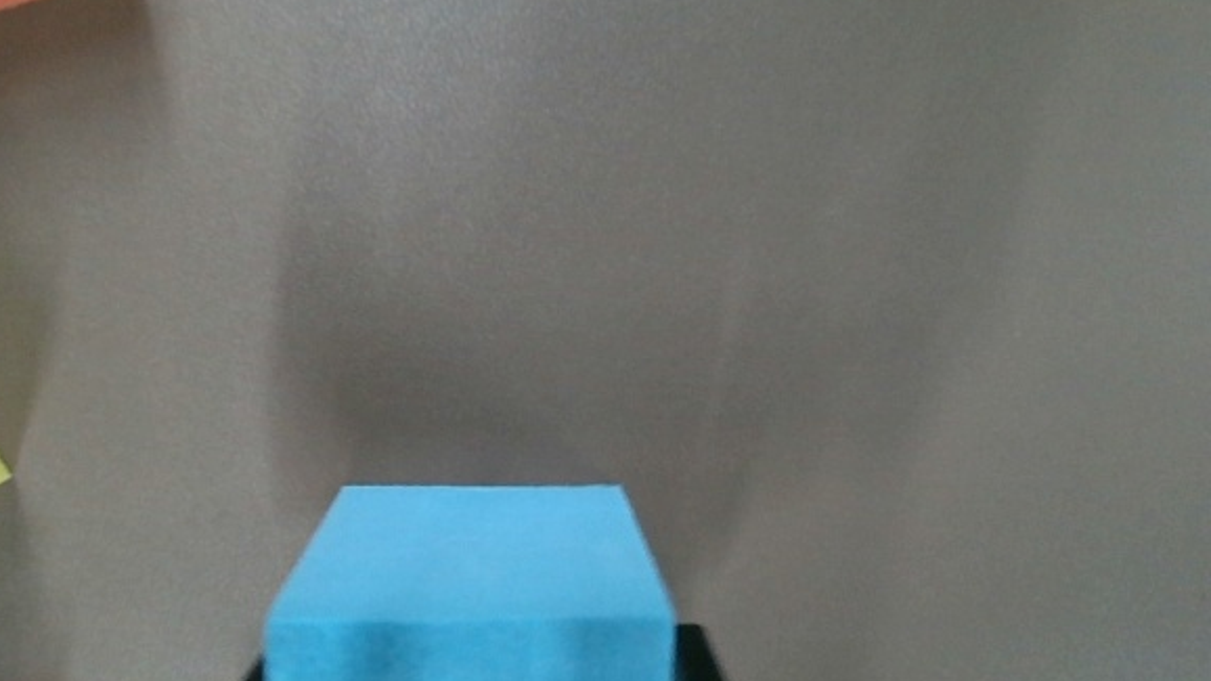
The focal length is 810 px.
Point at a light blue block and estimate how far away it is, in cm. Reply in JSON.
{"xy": [468, 640], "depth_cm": 11.4}
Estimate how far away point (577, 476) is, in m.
0.17
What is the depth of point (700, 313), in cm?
16.8
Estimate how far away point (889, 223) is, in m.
0.17
